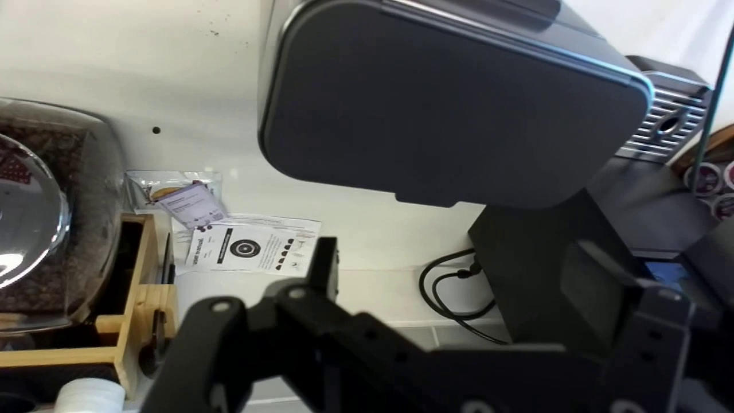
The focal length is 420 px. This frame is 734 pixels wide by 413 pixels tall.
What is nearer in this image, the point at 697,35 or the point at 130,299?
the point at 130,299

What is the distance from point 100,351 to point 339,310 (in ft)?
1.391

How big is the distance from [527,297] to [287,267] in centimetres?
36.3

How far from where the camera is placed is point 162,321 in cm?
49.7

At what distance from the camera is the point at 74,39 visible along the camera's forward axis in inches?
15.09

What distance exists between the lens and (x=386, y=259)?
0.739 metres

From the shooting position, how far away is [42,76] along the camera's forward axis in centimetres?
40.3

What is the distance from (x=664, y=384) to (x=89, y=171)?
1.460 ft

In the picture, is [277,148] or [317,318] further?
[277,148]

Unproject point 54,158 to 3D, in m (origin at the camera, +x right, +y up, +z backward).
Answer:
(-0.269, 0.042, -0.360)

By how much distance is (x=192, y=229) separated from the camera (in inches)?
22.71

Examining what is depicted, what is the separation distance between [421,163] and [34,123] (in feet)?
1.117

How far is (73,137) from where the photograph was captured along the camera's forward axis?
37.5 cm

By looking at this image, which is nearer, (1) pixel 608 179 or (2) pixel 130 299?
(2) pixel 130 299

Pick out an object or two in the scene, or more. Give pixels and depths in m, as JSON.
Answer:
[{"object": "lid", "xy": [447, 109], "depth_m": 0.250}]

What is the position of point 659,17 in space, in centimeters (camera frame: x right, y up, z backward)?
(32.2, 21.3, -46.9)

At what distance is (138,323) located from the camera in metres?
0.471

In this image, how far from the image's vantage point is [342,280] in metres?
0.733
